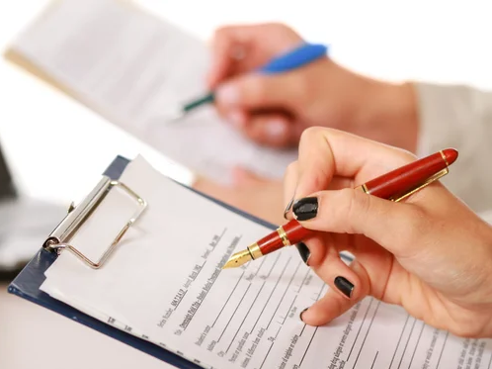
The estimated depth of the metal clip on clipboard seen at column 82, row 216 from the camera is 46.5 cm.
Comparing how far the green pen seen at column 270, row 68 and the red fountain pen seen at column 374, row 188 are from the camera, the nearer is the red fountain pen.
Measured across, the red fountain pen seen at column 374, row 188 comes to 1.1 cm.
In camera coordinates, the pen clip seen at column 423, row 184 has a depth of 46.2 cm.
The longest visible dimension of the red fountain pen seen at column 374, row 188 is 14.2 cm.
